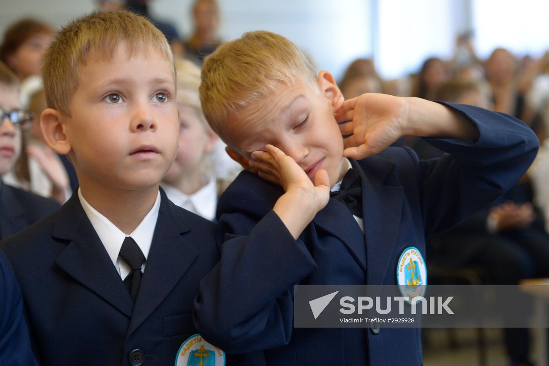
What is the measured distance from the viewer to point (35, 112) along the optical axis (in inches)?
123

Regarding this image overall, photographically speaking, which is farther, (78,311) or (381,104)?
(381,104)

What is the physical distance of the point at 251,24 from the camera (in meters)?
8.70

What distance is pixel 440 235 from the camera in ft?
13.6

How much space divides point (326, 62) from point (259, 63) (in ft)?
26.2

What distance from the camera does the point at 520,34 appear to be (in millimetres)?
8570

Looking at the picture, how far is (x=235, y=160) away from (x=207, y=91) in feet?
0.70

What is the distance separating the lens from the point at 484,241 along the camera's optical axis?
13.3 ft

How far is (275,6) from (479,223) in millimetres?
5911

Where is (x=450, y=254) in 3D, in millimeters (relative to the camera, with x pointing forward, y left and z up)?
(4102, -1302, -526)

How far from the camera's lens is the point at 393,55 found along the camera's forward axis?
31.6ft

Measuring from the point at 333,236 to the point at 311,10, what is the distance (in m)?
8.28

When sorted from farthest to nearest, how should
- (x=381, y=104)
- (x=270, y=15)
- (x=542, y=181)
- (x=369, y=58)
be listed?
(x=270, y=15), (x=369, y=58), (x=542, y=181), (x=381, y=104)

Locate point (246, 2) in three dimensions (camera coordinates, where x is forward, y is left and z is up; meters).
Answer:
(8.72, 0.45, 2.84)

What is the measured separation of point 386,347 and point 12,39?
158 inches

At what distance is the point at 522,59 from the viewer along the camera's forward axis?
736cm

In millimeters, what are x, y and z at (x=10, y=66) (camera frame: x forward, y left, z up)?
(4355, 2072, 909)

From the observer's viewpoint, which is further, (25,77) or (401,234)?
(25,77)

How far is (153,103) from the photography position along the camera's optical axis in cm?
128

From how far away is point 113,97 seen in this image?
1247mm

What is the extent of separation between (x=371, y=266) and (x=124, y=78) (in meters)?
0.72

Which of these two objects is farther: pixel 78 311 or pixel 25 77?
pixel 25 77

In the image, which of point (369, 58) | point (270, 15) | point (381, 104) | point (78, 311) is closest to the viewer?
point (78, 311)
